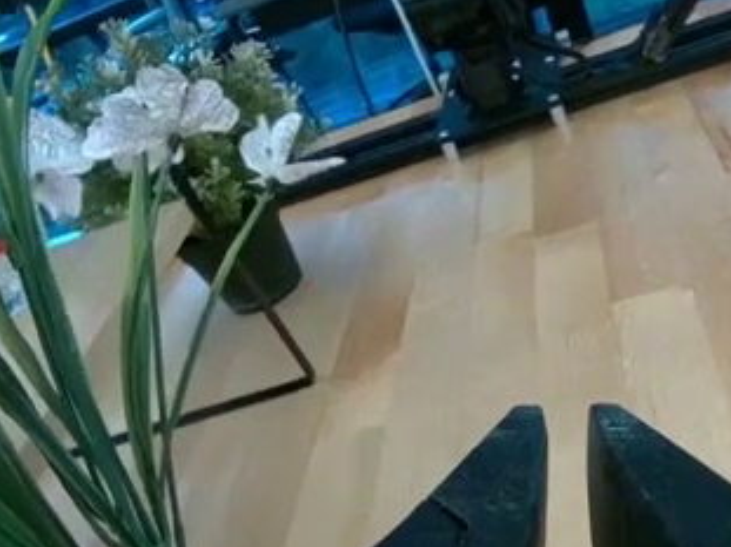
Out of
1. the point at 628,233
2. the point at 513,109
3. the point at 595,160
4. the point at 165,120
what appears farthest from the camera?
the point at 513,109

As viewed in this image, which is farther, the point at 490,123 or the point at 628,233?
the point at 490,123

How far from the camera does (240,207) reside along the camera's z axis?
1.817ft

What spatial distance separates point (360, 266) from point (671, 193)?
0.830 feet

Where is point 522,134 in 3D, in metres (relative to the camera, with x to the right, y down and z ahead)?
(0.150, -0.131, 0.712)

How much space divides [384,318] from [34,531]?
0.35 metres

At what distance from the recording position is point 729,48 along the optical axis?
0.64 m

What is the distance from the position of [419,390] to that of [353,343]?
8.9 cm

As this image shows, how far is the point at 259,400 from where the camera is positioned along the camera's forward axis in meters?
0.54

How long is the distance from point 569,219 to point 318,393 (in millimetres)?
220

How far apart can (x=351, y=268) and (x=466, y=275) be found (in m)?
0.12

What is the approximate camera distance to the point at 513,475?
0.08m

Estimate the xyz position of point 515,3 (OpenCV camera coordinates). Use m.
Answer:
(0.138, -0.245, 0.689)

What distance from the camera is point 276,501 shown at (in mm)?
440

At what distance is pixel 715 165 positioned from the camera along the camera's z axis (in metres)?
0.52

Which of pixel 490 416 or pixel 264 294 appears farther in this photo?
pixel 264 294

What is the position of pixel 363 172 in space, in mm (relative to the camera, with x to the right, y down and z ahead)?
(1, -100, 774)

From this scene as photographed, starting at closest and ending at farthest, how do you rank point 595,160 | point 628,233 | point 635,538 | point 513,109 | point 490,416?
1. point 635,538
2. point 490,416
3. point 628,233
4. point 595,160
5. point 513,109

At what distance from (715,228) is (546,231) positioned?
0.13 metres

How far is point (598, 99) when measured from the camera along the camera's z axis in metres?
0.69

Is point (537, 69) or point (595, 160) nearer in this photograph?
point (595, 160)

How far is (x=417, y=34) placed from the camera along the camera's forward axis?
684 mm

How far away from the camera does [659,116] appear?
24.57 inches
